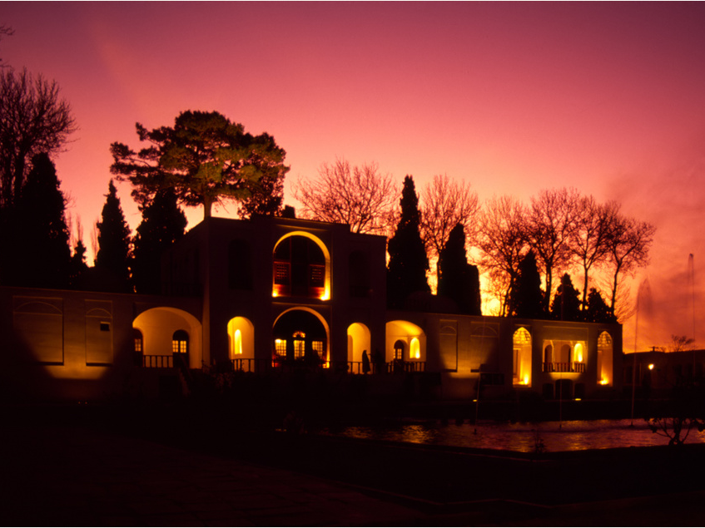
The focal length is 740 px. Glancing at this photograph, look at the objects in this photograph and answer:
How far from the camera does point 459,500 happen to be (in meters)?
7.12

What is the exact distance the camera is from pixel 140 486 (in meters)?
7.45

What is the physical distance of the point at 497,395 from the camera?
35.2 meters

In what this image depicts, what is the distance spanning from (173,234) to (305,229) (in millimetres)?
14345

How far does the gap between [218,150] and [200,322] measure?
427 inches

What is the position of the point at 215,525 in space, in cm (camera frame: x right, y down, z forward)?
(-109, 209, 592)

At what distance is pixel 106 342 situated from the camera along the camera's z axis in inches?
1067

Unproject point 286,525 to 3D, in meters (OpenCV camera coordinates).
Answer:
(-0.53, 2.12, 6.02)

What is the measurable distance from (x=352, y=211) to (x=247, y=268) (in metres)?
12.8

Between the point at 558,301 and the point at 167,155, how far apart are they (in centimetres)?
2492

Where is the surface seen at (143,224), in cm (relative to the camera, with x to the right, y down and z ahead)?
(-1190, -223, 4240)

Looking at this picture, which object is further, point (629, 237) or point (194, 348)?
point (629, 237)

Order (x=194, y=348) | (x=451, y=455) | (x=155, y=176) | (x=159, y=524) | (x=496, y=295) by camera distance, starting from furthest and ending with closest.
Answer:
(x=496, y=295), (x=155, y=176), (x=194, y=348), (x=451, y=455), (x=159, y=524)

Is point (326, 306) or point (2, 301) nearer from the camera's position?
point (2, 301)

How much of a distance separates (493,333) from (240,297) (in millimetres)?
13186

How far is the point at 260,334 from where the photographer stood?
97.0 feet

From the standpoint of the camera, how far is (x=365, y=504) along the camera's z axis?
6.91 meters

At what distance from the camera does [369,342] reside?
32.1m

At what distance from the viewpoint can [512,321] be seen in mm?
36426

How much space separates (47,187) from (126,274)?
30.6 feet

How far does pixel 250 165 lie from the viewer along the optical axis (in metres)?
37.5

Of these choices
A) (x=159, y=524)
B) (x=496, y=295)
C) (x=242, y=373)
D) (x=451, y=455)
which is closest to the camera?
(x=159, y=524)
